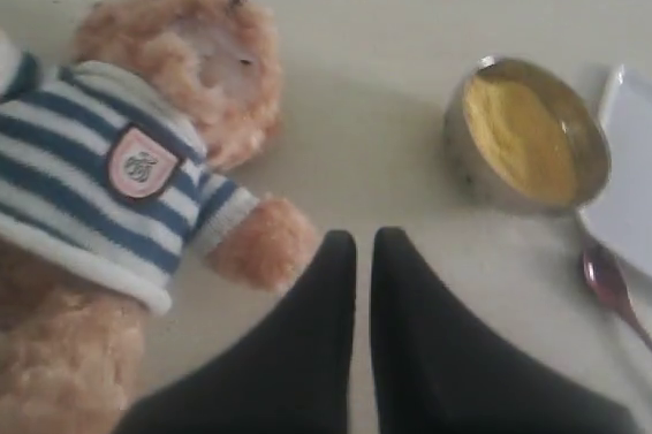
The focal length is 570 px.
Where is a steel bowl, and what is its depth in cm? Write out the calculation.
Pixel: (584, 135)
Opposite edges: (461, 81), (584, 204)
Size in the image = √((584 - 461)² + (204 - 81)²) = 174 px
Actual size ≈ 12.3 cm
Depth = focal length · actual size / size in the image = 570 · 12.3 / 174 = 40.3 cm
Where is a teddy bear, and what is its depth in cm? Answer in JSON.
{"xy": [121, 138], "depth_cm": 25.8}
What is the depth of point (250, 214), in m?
0.286
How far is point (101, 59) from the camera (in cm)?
28.4
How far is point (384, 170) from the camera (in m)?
0.423
